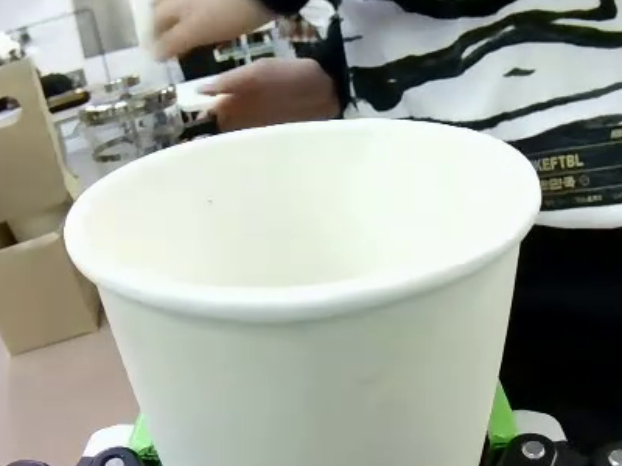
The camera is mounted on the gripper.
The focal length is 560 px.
Question: What is the distance between the camera and the spot at column 36, row 145?
Answer: 0.455 m

Question: What is the distance between the camera and the pitcher at column 128, row 117?
Answer: 0.433 m

Question: Tell me the depth offset from the open-topped cup at column 305, row 308 to the spot at column 97, row 41.
Answer: 5.537 m

Question: I'd like the distance from the camera to the spot at column 123, row 106.
Answer: 0.431 m

